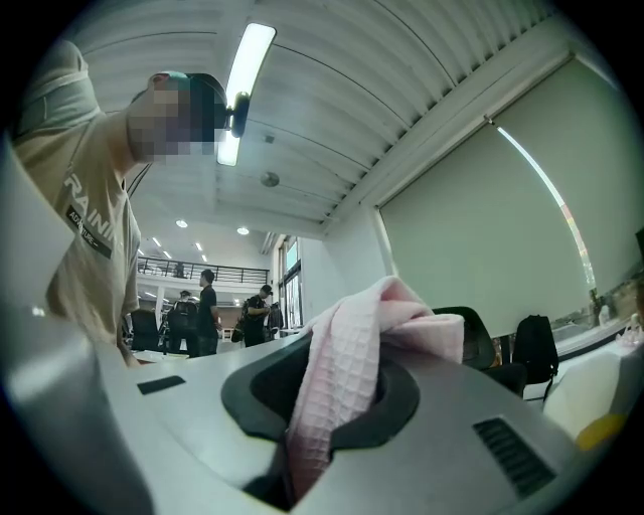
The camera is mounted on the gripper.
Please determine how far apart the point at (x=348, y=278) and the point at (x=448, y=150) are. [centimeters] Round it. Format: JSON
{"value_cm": 201}
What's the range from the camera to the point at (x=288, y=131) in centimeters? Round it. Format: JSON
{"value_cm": 127}
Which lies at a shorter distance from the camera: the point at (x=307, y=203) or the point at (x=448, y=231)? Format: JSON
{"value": "point at (x=448, y=231)"}
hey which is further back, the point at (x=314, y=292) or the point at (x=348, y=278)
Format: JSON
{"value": "point at (x=314, y=292)"}
